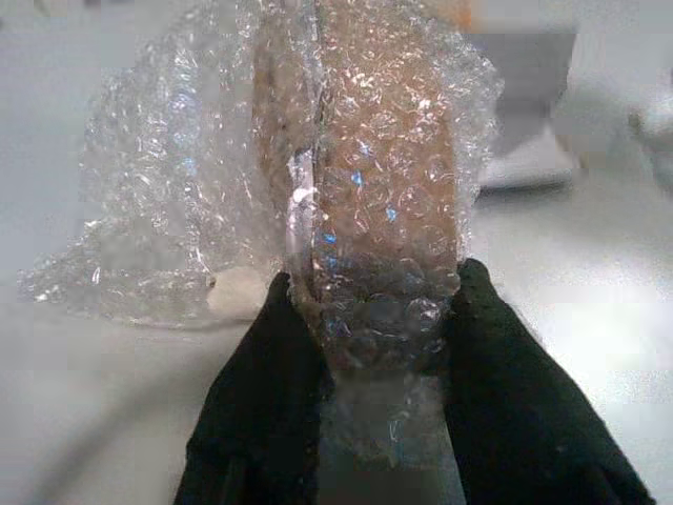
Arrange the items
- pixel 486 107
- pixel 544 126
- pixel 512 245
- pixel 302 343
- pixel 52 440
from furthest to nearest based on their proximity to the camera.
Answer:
pixel 544 126 → pixel 512 245 → pixel 52 440 → pixel 486 107 → pixel 302 343

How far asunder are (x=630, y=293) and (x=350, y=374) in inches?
4.85

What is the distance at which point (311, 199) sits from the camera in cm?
7.2

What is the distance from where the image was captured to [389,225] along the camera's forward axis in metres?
0.069

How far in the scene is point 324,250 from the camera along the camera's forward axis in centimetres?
7.0

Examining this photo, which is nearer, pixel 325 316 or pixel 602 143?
pixel 325 316

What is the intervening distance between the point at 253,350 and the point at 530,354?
0.042 metres

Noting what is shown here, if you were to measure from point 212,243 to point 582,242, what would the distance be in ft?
0.444

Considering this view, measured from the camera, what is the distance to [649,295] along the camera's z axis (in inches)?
5.77

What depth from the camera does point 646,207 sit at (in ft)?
0.558

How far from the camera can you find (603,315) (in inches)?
5.66

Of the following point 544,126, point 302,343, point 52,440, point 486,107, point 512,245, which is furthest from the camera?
point 544,126

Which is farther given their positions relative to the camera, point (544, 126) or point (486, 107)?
point (544, 126)

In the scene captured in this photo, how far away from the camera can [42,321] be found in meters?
0.148

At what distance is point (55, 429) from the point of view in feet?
0.426

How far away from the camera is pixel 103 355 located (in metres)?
0.142

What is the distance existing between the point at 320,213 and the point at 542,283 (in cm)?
11.4

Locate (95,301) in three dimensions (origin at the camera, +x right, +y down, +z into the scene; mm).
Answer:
(-83, 17, 143)

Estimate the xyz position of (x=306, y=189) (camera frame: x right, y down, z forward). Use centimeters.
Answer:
(-0.6, -1.1, 7.4)

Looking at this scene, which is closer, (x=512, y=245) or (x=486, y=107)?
(x=486, y=107)

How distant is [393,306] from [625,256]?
129 millimetres

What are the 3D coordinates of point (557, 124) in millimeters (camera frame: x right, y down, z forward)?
(109, -64, 212)
